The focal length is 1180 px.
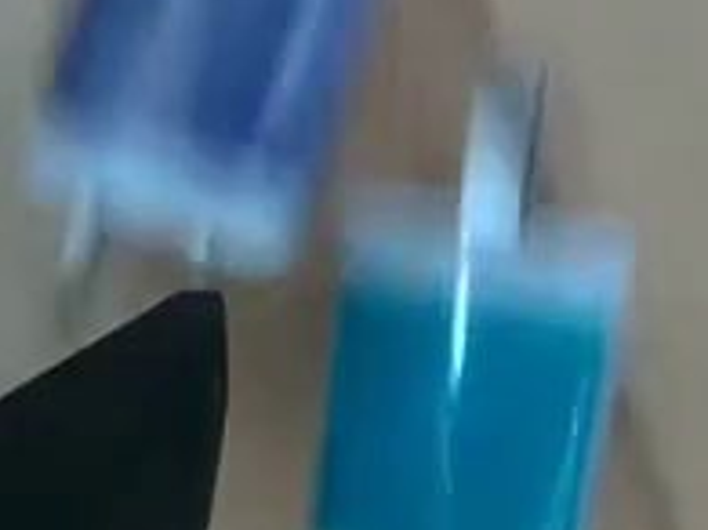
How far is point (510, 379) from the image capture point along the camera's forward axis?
0.115 metres

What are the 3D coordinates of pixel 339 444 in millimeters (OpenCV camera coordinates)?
(-1, 18, 120)

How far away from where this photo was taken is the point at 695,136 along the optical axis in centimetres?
13.8

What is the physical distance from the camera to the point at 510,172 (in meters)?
0.118

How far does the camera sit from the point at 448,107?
14.1cm

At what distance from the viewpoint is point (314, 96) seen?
117mm

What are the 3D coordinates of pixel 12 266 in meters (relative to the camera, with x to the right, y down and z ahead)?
(-0.042, 0.000, 0.150)

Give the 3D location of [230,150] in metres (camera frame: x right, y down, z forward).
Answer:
(-0.012, -0.011, 0.115)

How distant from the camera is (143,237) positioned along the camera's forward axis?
14.7 centimetres

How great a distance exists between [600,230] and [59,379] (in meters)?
0.074

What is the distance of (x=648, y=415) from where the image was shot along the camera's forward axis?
0.142 m

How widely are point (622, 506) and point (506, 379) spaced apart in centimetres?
3.8

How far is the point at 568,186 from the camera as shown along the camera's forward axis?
14.0 cm

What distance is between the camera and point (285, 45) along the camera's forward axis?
0.115m

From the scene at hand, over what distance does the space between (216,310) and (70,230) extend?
0.149 feet

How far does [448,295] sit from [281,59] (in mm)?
28

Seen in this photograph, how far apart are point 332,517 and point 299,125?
39mm
